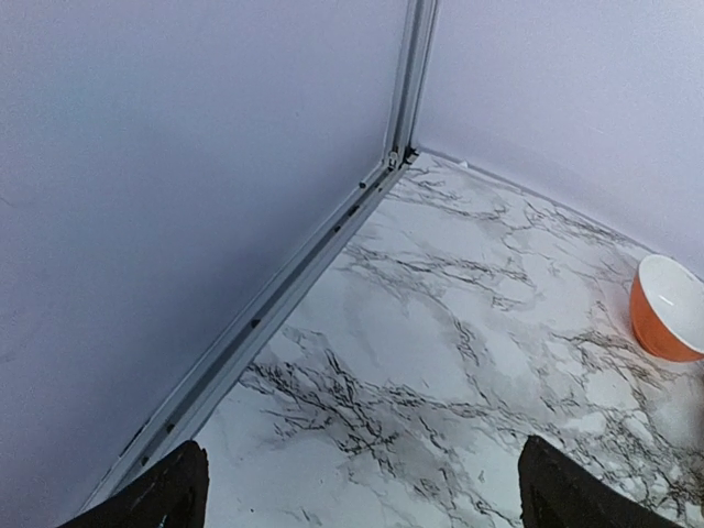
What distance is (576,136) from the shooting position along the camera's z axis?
39.1cm

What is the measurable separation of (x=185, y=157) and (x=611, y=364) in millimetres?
361

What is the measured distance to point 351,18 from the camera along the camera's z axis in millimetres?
280

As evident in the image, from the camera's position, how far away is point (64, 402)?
0.525 ft

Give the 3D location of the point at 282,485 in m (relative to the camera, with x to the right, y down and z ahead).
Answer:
(-0.045, 0.126, 0.191)

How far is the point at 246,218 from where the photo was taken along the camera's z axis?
0.277m

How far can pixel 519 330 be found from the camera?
0.285 meters

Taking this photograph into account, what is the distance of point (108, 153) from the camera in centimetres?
14.4

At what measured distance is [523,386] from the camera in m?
0.250

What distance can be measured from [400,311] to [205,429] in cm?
16.8

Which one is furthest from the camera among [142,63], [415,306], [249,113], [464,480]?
[415,306]

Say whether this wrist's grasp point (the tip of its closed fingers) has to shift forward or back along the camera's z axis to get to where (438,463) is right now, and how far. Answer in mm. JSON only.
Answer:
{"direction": "forward", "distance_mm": 115}

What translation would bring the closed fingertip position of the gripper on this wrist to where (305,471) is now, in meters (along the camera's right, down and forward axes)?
(-0.033, 0.067, 0.106)

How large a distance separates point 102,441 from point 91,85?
0.221 meters

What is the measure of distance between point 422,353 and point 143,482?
8.67 inches

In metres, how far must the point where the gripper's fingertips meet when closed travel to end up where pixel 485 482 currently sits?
0.156

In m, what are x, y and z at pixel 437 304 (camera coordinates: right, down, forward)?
(0.064, 0.027, 0.296)

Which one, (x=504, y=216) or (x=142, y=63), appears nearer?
(x=142, y=63)

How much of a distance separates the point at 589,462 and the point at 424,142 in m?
0.440

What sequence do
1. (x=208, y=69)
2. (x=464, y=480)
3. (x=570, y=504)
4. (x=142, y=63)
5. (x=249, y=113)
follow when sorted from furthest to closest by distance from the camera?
1. (x=249, y=113)
2. (x=464, y=480)
3. (x=208, y=69)
4. (x=142, y=63)
5. (x=570, y=504)

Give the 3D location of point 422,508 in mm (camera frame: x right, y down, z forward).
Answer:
(38, 141, 188)

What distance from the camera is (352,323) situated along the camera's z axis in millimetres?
276

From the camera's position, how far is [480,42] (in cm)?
37.7

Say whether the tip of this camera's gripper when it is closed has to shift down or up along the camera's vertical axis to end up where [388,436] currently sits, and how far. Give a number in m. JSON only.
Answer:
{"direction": "down", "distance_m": 0.051}

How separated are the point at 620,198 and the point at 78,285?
564 mm

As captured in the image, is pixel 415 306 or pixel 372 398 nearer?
pixel 372 398

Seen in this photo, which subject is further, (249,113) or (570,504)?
(249,113)
